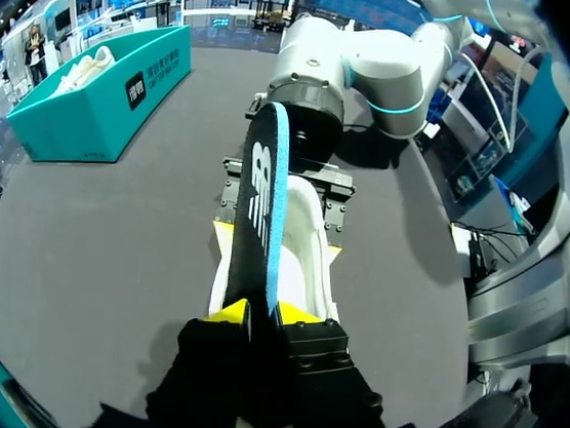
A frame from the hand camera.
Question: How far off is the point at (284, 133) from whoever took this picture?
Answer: approx. 4.3 in

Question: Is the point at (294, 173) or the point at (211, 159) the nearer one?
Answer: the point at (294, 173)

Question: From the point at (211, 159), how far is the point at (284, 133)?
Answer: approx. 8.6 in

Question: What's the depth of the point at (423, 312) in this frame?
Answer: approx. 9.3 in

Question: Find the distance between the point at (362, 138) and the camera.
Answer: approx. 16.2 in

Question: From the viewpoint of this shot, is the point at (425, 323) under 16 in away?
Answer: yes

